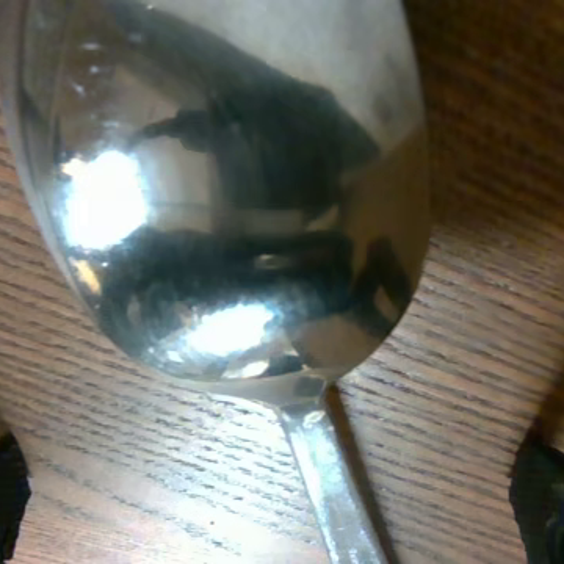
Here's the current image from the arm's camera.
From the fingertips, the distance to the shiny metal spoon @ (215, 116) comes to 6.9 cm.
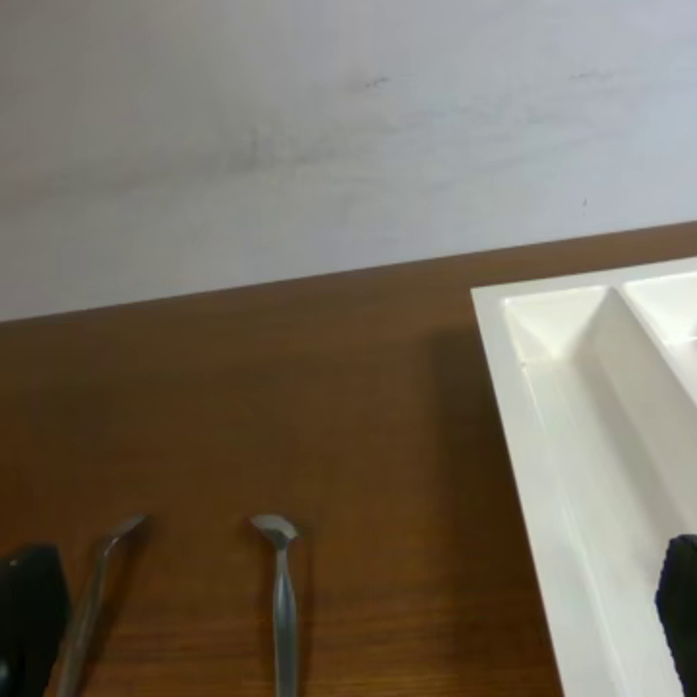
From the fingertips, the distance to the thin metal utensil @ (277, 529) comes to 24.9 cm.
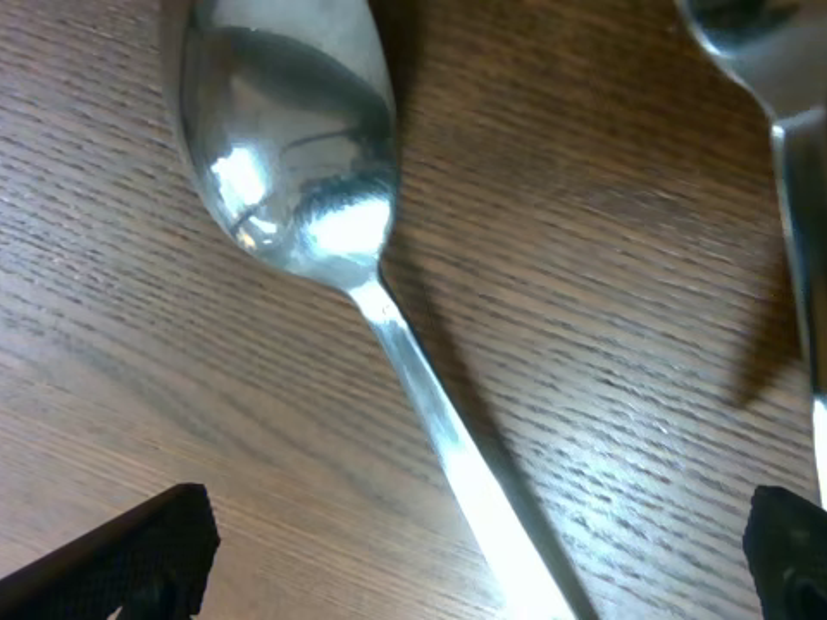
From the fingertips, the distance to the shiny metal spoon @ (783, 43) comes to 8.5 cm.
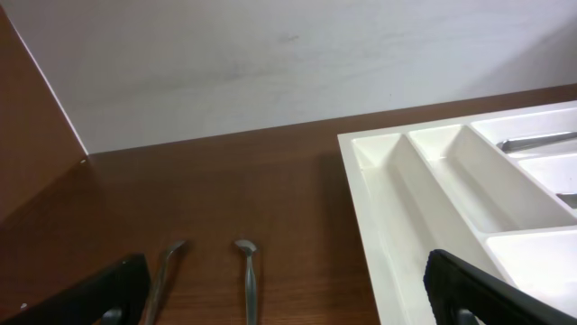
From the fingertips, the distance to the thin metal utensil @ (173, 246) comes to 30.1 cm.
